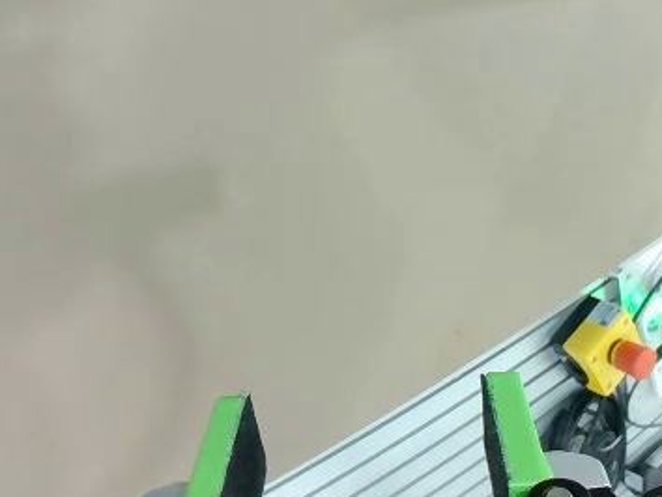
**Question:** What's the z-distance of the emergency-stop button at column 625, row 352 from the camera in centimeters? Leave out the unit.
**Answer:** 67

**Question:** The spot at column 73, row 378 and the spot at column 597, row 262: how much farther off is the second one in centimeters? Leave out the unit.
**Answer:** 17

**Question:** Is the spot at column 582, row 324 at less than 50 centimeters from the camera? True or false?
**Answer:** False

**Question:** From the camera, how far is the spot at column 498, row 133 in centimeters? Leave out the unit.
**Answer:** 43

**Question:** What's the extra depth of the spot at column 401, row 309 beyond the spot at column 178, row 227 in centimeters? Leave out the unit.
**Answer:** 8

